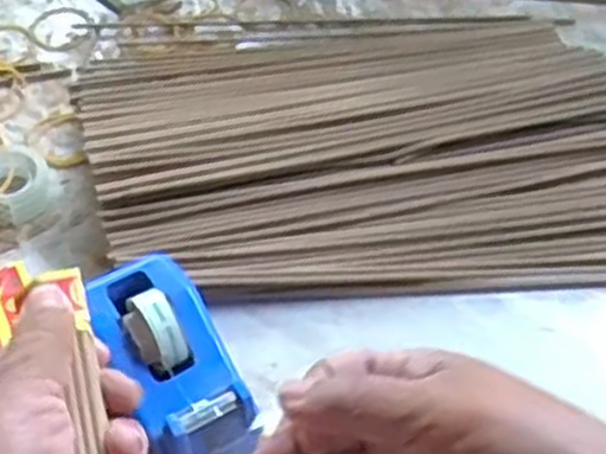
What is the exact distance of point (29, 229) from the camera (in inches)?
20.30

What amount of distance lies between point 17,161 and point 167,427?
207mm

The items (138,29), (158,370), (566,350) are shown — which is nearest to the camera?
(158,370)

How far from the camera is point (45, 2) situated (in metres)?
0.654

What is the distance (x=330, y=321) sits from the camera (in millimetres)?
485

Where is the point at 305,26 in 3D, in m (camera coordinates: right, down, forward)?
(0.002, -0.139, 0.646)

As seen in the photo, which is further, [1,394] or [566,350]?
[566,350]

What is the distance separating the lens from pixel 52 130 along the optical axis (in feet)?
1.857

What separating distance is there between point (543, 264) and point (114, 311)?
235 mm

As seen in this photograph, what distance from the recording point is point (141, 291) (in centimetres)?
43.1

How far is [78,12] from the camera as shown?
0.645m

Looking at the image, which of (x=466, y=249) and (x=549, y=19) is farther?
(x=549, y=19)

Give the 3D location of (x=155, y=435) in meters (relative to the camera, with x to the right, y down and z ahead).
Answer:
(-0.062, 0.087, 0.398)

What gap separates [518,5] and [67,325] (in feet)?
1.522

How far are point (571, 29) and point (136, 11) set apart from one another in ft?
0.989

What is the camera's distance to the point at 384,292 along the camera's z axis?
498 millimetres

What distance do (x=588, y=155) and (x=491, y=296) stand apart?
0.110 meters

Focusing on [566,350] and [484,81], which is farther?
[484,81]

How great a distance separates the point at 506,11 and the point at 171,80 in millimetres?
248

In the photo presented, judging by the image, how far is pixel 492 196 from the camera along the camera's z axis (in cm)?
53.4

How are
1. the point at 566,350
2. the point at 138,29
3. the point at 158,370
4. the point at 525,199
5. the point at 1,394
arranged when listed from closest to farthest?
the point at 1,394, the point at 158,370, the point at 566,350, the point at 525,199, the point at 138,29

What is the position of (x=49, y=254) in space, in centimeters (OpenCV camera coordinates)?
(-13.8, 1.5, 50.5)

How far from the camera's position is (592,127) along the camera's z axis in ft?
1.813
